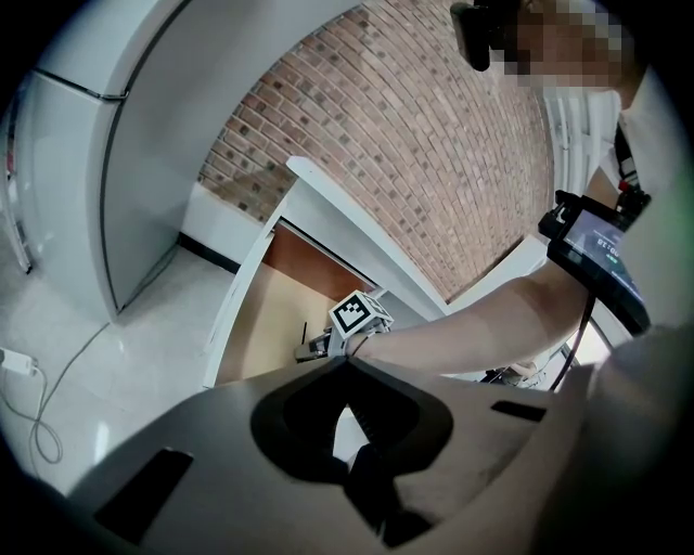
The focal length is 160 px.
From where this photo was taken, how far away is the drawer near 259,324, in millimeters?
299 millimeters.

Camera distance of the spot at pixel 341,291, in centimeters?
45.0 centimeters.

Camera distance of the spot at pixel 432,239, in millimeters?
1041 millimeters.

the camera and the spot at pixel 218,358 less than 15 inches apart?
Yes.

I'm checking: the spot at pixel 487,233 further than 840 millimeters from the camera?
Yes.

